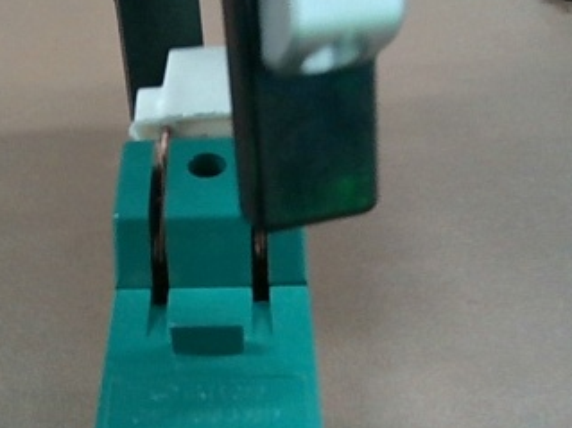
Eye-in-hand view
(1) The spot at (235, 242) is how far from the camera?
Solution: 14.6 cm
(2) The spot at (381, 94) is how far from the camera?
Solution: 26.5 cm
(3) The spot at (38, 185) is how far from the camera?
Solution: 22.5 cm
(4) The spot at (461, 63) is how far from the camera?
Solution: 27.9 cm
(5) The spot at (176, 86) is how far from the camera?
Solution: 17.3 cm
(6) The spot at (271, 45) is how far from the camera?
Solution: 9.6 cm
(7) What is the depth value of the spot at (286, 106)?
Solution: 10.3 cm
